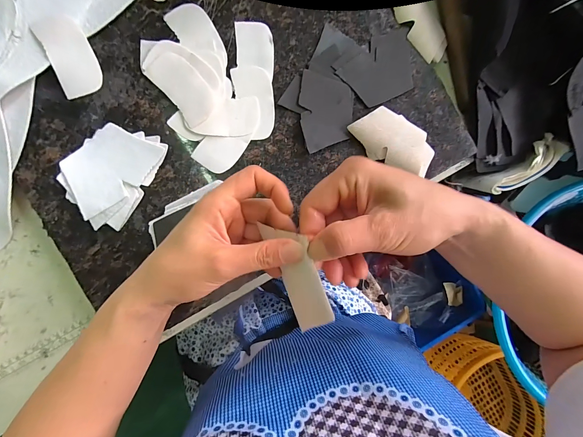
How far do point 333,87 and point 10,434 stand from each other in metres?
0.438

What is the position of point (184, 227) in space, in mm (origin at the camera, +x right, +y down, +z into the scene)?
(-79, 7, 205)

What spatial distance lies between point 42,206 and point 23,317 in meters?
0.139

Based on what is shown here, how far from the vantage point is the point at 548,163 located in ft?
1.229

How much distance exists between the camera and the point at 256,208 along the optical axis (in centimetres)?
23.3

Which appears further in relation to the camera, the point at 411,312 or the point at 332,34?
the point at 411,312

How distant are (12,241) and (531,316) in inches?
21.93

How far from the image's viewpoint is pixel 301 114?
13.05 inches

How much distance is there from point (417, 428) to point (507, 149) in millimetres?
364

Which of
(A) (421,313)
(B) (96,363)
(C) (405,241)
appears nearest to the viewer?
(C) (405,241)

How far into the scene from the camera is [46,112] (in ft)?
1.018

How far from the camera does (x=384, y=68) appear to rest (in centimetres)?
34.3

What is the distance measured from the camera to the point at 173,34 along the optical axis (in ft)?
1.058

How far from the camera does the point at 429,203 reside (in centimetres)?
18.4

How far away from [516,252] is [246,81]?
1.040 ft

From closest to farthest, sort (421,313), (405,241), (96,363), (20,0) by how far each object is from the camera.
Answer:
(405,241), (96,363), (20,0), (421,313)

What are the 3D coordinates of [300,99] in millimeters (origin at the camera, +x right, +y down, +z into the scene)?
(11, -143, 333)

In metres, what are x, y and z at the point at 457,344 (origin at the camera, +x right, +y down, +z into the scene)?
(0.667, 0.505, 1.113)

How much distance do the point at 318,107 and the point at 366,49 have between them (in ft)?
0.312

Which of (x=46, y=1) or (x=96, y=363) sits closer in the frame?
(x=96, y=363)

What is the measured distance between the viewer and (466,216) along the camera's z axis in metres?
0.190

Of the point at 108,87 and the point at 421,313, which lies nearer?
the point at 108,87

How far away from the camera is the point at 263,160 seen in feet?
1.093
